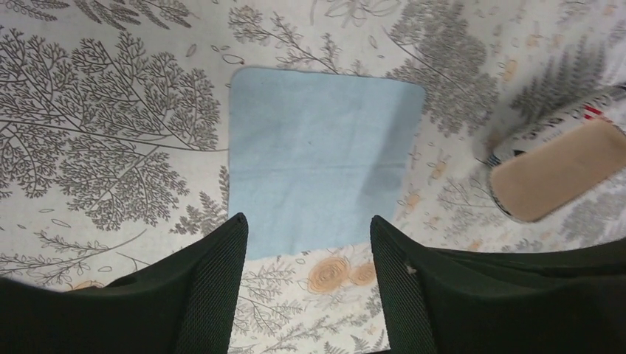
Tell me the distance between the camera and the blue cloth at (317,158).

8.6 in

